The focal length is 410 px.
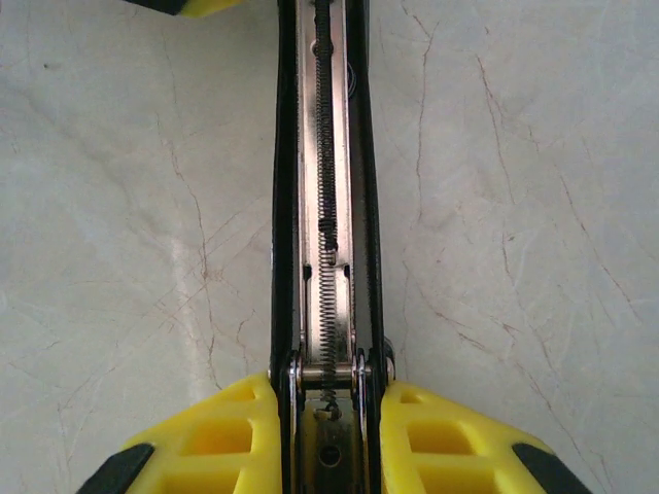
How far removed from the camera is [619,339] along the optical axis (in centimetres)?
10.7

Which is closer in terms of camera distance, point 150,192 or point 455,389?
point 455,389

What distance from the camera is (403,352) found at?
114 mm

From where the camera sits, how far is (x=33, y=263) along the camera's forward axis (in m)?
0.13

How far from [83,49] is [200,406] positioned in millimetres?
138

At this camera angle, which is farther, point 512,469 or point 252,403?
point 252,403

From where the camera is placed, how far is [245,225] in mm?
126

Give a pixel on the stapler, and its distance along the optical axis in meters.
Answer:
(327, 206), 0.091 meters

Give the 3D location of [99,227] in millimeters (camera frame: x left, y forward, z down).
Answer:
(74, 132, -7)

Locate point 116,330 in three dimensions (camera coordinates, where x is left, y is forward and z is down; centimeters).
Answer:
(6.5, 12.5, 2.6)

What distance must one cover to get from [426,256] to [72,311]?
112 mm

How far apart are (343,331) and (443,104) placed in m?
0.08

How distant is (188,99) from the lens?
0.445 feet

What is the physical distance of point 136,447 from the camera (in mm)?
63

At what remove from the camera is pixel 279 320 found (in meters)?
0.09

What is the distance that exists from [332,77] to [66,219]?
0.10m

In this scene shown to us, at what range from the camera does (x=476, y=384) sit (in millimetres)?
110

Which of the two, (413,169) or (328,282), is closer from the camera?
(328,282)
